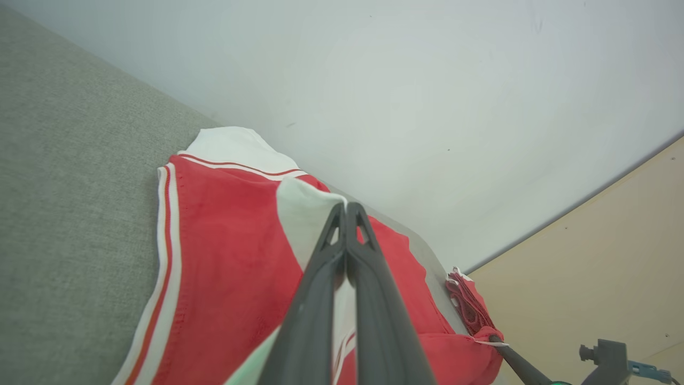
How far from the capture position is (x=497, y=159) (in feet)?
2.50

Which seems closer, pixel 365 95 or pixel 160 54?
pixel 160 54

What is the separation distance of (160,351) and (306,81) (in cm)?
45.4

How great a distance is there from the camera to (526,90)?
0.61 metres

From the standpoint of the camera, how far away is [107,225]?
155 mm

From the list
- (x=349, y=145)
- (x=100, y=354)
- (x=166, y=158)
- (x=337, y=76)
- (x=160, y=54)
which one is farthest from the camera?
(x=349, y=145)

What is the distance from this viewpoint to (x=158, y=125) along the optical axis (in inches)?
10.09

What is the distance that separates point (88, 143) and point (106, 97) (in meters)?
0.08

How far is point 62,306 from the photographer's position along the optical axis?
116 mm

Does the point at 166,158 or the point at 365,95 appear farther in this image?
the point at 365,95

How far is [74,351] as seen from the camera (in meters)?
0.11

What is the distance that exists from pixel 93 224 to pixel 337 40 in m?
0.44

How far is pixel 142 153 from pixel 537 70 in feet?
2.57

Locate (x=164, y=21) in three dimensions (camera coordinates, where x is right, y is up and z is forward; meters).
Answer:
(-0.253, 0.259, 0.351)

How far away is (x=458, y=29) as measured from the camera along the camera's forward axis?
0.48 m

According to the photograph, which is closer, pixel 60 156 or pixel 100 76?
pixel 60 156

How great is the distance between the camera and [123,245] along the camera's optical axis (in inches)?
6.08

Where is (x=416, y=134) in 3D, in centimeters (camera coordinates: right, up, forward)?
(17.9, 16.9, 62.5)

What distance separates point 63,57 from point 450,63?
0.59 meters

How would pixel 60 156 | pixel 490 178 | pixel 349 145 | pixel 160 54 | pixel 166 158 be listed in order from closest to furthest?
pixel 60 156, pixel 166 158, pixel 160 54, pixel 349 145, pixel 490 178

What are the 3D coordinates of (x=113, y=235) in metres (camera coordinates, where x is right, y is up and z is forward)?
(-0.142, -0.020, 0.154)

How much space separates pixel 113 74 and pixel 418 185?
67.4cm

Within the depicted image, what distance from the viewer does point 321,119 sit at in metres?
0.53
